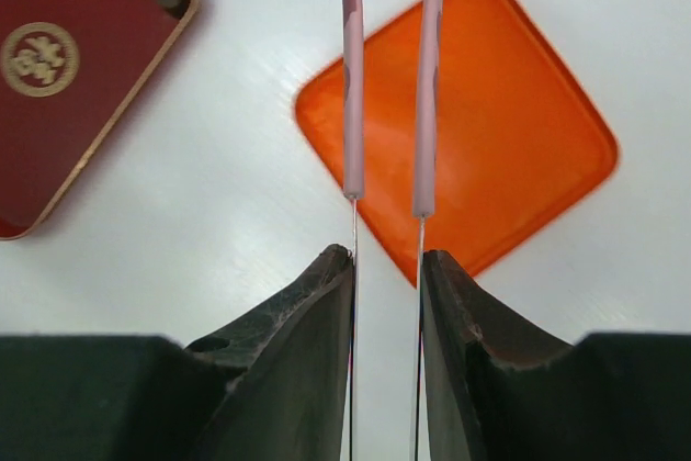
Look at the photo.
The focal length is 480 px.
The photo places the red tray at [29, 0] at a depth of 34.7 centimetres.
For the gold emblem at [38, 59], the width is 5.8 centimetres.
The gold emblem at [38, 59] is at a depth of 34.8 centimetres.
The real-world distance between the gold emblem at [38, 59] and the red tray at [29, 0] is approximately 4.5 centimetres.
